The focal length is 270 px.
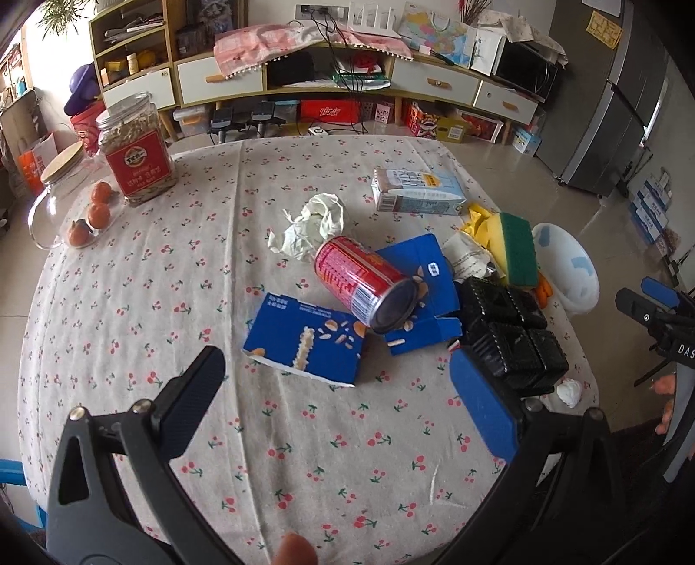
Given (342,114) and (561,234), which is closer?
(561,234)

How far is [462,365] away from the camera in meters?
0.10

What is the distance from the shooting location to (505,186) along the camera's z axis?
1.00m

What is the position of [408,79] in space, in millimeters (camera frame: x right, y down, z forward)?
(323, -869, 935)

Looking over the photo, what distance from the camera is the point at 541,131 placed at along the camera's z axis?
1.17m

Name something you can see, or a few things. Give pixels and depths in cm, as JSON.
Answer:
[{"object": "black tray", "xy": [508, 334], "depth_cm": 16.9}, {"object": "red can", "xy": [365, 282], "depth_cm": 19.4}, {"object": "torn blue carton", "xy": [304, 343], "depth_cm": 20.4}]

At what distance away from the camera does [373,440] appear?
7.20 inches

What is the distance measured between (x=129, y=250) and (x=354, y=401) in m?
0.31

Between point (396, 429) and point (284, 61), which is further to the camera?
point (284, 61)

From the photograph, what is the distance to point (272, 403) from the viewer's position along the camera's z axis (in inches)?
7.64

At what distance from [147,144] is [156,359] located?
268 mm

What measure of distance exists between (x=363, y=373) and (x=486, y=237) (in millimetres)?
215

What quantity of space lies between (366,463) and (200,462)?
5.24 inches

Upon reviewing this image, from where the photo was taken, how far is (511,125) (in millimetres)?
1181

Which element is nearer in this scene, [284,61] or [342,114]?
[284,61]

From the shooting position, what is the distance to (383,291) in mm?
183

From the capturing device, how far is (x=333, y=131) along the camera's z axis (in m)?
1.07

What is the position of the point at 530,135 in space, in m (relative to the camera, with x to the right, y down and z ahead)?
(1.226, -0.869, 1.186)
